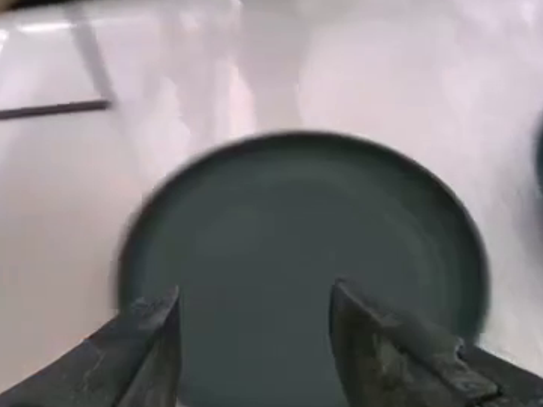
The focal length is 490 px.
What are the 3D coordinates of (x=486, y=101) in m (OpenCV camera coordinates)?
(0.156, -0.074, 0.379)

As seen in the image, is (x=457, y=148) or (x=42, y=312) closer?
(x=42, y=312)

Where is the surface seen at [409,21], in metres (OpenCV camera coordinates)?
(0.121, -0.161, 0.456)

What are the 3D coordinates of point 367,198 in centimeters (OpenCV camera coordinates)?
(5.6, -0.3, 30.4)

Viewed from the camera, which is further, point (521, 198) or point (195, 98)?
point (195, 98)

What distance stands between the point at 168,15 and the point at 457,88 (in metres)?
0.290

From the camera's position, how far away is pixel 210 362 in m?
0.251

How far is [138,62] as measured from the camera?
0.448 m

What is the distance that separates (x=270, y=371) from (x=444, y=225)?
127 millimetres

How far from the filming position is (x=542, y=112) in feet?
1.204

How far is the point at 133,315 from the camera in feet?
0.272

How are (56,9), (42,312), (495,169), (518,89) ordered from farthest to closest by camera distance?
(56,9)
(518,89)
(495,169)
(42,312)

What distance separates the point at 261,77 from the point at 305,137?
0.122 m

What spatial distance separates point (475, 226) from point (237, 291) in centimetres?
13.5

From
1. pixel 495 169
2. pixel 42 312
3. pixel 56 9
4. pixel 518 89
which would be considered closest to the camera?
pixel 42 312

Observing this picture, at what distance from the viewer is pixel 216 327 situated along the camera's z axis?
265 millimetres

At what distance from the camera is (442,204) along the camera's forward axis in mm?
289

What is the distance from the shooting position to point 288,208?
1.012 ft

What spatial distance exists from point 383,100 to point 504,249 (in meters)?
0.150

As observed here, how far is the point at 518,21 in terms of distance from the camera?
44.4 cm

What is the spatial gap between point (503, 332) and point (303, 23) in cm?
32.7

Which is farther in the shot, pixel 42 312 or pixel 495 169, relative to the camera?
pixel 495 169

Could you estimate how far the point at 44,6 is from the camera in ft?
1.794
